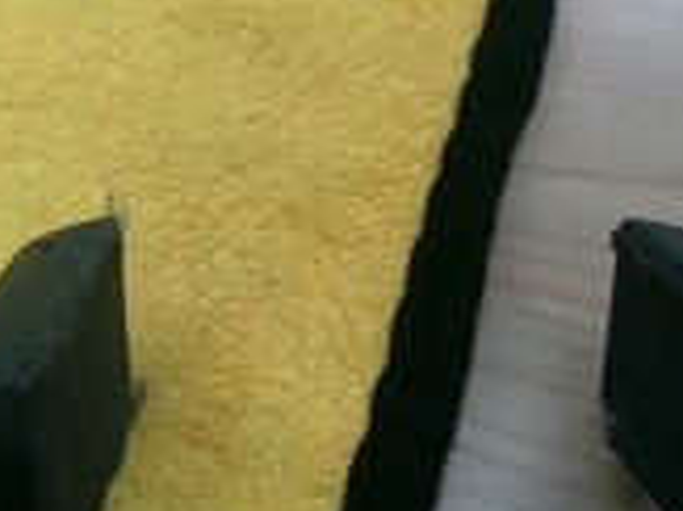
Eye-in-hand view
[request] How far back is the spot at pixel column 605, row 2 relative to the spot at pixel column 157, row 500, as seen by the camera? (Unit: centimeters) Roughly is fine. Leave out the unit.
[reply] 4
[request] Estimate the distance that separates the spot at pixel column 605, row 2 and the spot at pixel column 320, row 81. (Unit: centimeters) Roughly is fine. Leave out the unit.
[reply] 5
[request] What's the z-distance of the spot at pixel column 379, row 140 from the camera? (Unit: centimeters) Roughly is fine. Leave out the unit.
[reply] 13
